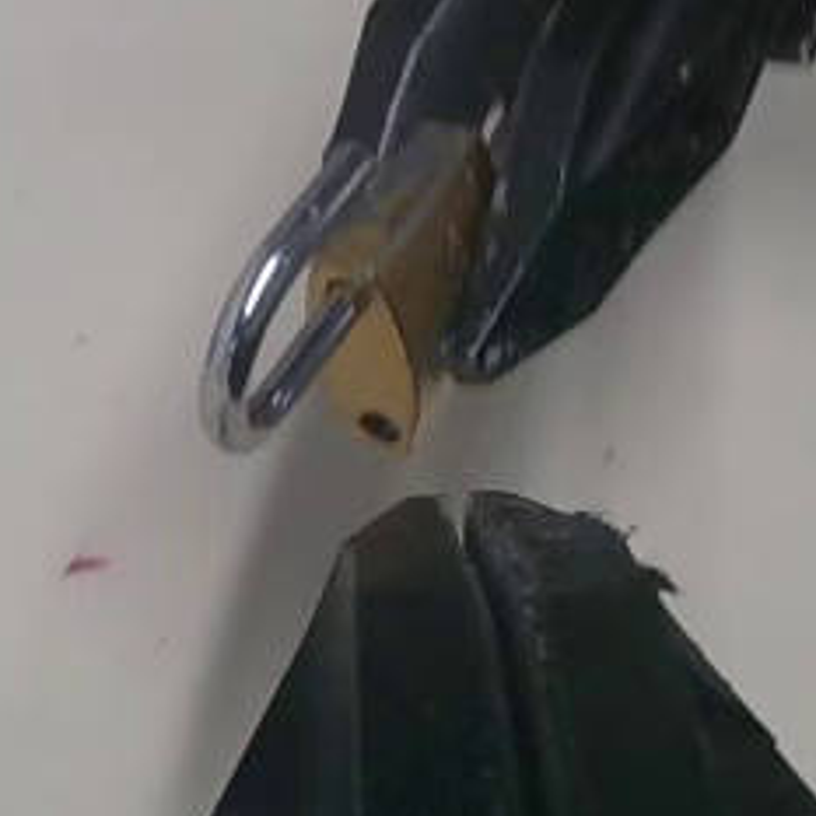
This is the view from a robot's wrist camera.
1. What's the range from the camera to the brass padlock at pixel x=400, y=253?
Somewhere near 12 cm.
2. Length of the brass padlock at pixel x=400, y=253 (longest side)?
3 cm, roughly.
